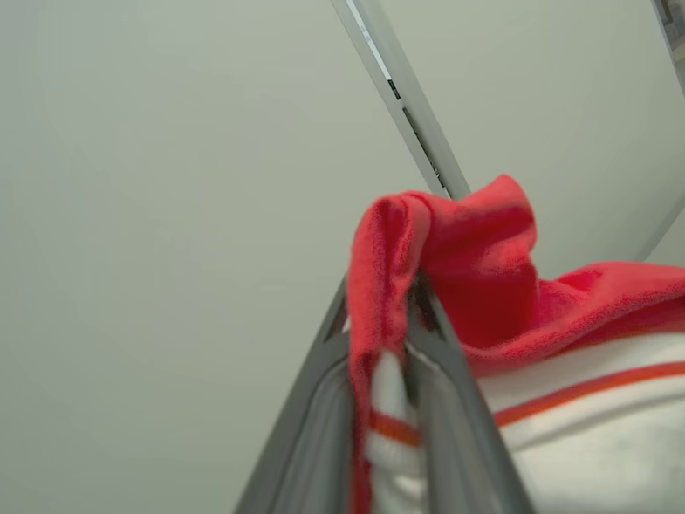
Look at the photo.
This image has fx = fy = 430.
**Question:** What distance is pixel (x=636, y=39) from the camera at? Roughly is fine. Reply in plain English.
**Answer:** The estimated depth of pixel (x=636, y=39) from the camera is 106 cm.

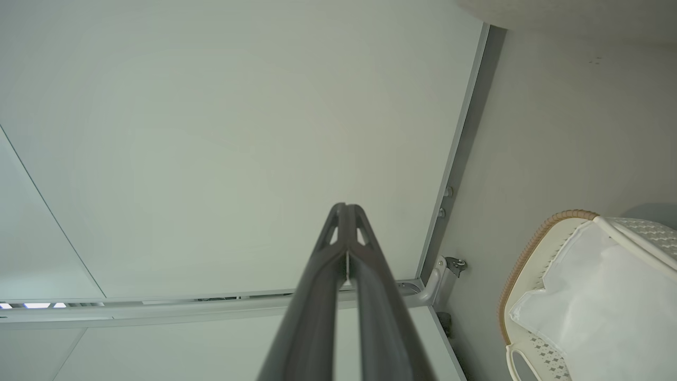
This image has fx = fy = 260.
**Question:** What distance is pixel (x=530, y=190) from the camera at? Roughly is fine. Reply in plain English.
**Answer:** The estimated depth of pixel (x=530, y=190) from the camera is 61 cm.

